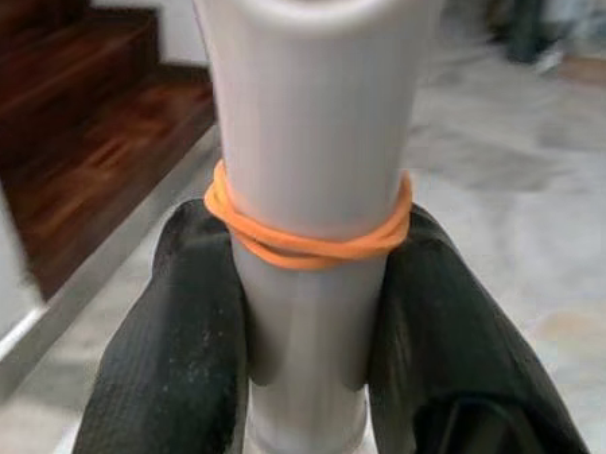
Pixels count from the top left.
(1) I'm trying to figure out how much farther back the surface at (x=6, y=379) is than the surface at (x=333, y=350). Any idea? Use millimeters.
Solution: 896
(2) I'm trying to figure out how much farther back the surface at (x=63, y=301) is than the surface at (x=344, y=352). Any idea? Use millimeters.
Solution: 1010
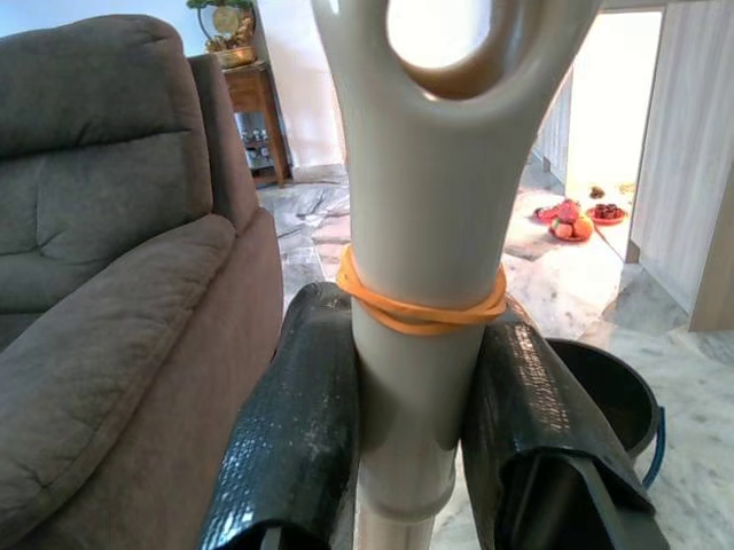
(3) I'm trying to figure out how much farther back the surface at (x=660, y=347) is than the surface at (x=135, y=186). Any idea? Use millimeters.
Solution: 306
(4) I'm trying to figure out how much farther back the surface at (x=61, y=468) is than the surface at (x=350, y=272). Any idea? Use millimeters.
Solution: 457
